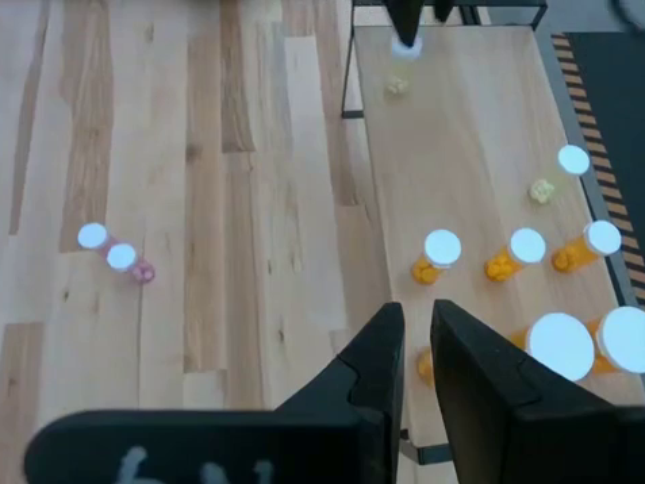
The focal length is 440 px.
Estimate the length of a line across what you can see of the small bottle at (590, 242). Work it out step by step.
True size ≈ 6.3 cm
Edge pixels: (551, 263), (618, 229)
Size in the image = √((618 − 551)² + (263 − 229)²) = 75 px
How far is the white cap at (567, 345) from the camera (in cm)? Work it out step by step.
True size ≈ 4.5 cm
Edge pixels: (534, 324), (593, 363)
Size in the image = √((593 − 534)² + (363 − 324)²) = 71 px
Distance = focal length × true size / size in the image = 440 × 4.5 / 71 = 27.9 cm
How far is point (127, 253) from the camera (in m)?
0.428
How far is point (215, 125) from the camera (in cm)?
55.7
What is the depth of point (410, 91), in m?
0.428
